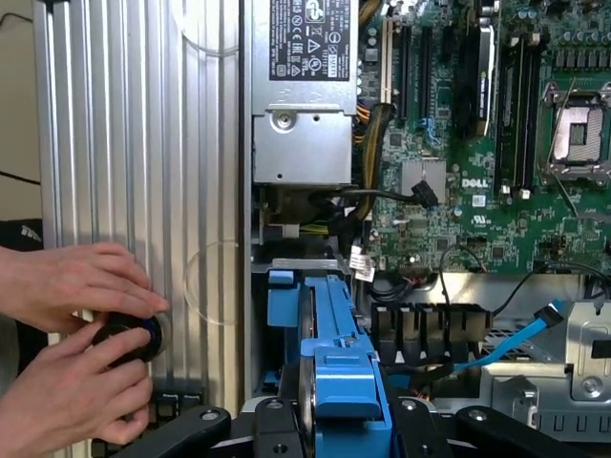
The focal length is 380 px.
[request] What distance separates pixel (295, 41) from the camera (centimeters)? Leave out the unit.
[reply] 23.3
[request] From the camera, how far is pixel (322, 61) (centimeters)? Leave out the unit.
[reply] 23.4
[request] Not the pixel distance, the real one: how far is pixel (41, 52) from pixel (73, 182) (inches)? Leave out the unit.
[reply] 5.7
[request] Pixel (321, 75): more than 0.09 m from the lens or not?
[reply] Yes
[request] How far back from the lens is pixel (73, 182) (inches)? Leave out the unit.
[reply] 16.5
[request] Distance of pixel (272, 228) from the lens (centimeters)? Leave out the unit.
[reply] 27.4
